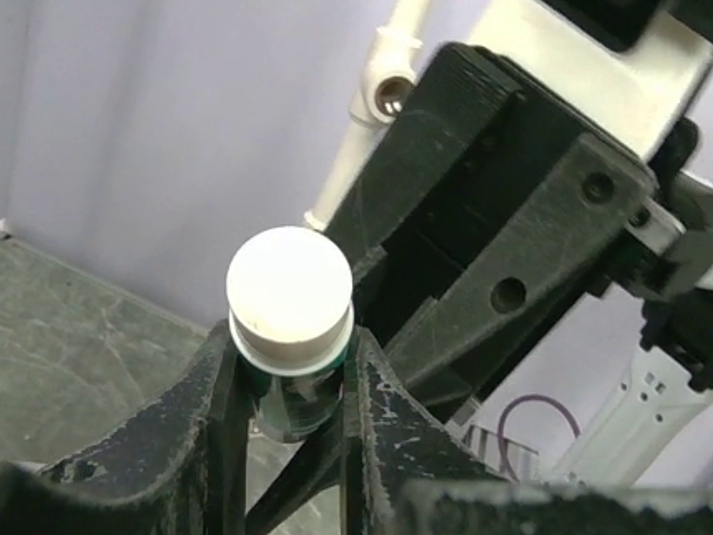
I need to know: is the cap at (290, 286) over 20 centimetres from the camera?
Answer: no
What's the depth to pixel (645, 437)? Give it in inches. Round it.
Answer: roughly 22 inches
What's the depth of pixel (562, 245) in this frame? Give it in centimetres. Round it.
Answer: roughly 18 centimetres
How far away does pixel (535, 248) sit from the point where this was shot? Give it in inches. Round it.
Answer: roughly 7 inches
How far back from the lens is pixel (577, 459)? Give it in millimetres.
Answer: roughly 582 millimetres
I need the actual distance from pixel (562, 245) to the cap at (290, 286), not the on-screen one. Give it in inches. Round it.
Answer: roughly 4 inches
